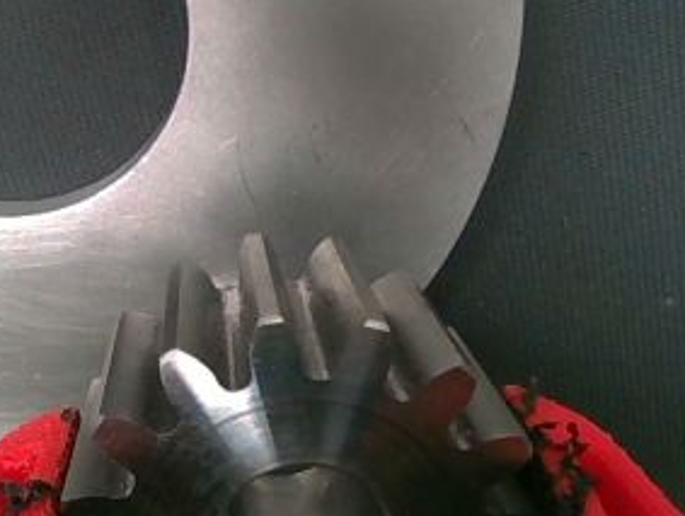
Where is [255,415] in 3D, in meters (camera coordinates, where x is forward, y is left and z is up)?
(0.078, 0.007, -0.013)

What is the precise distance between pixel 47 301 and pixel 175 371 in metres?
0.058

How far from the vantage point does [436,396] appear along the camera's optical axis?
80mm

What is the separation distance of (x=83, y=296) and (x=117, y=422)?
0.186 ft

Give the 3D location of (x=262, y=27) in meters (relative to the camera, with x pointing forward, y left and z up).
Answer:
(0.121, 0.011, 0.030)

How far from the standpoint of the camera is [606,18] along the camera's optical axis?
13.4cm

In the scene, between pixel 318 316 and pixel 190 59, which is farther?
pixel 190 59

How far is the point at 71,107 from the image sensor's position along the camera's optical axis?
0.126 meters

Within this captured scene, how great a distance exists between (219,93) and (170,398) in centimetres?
5.5

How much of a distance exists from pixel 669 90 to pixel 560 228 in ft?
0.082

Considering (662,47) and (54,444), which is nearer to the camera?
(54,444)

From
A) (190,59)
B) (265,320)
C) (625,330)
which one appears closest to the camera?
(265,320)

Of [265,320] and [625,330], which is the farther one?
[625,330]

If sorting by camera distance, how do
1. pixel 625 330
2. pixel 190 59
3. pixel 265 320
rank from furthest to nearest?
pixel 625 330 → pixel 190 59 → pixel 265 320

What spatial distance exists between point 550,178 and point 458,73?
0.077ft

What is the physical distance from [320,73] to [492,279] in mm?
43

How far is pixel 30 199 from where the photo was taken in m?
0.130

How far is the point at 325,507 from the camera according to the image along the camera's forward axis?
0.085m

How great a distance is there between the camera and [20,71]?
0.123 m

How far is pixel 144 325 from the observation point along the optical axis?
0.316ft

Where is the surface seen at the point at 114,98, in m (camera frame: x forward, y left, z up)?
(0.126, 0.032, 0.022)

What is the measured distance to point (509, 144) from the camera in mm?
138

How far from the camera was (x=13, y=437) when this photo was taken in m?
0.085
